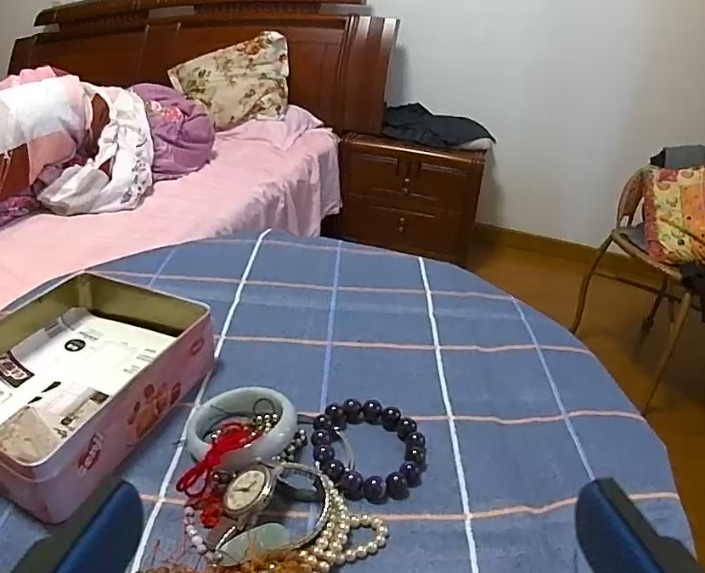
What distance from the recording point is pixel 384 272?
1.806 feet

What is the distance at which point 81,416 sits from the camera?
324 mm

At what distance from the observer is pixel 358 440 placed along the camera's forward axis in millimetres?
340

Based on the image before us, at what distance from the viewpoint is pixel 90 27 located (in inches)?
82.94

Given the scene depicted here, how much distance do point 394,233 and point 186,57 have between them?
1161 mm

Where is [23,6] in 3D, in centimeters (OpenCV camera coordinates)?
(-186.2, -166.1, 223.1)

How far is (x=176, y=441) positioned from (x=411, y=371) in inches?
7.47

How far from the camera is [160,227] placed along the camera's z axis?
3.396ft

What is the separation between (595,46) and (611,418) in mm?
2026

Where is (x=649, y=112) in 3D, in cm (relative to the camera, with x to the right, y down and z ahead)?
(126.7, -77.8, 189.8)

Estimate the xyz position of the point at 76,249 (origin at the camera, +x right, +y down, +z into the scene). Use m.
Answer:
(-0.532, -0.080, 0.910)

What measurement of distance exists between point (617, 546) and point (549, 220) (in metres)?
2.320

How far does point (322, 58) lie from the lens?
190.3cm

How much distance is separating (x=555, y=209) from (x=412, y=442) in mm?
2099

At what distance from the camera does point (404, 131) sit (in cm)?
193.7

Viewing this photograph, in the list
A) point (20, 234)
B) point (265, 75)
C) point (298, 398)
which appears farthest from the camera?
point (265, 75)

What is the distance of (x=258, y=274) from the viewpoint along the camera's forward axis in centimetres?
52.4

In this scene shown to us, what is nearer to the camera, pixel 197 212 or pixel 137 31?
pixel 197 212

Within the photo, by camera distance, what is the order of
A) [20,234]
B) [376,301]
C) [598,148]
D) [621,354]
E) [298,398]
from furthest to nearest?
1. [598,148]
2. [621,354]
3. [20,234]
4. [376,301]
5. [298,398]

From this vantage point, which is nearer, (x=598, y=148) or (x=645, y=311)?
(x=645, y=311)

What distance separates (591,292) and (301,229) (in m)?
1.193

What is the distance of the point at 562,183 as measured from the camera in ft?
7.006

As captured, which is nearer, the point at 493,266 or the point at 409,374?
the point at 409,374
